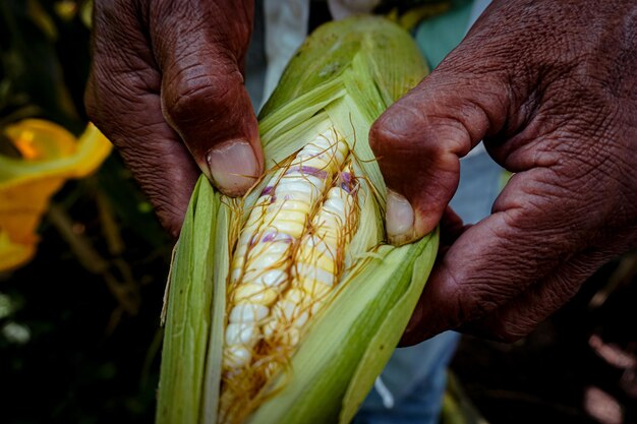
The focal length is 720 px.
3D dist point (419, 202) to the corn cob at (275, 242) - 0.049 m.
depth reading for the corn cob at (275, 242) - 0.234 m.
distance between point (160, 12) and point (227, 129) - 0.052 m.
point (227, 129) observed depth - 0.243 m.
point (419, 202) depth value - 0.233 m.
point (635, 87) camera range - 0.236 m.
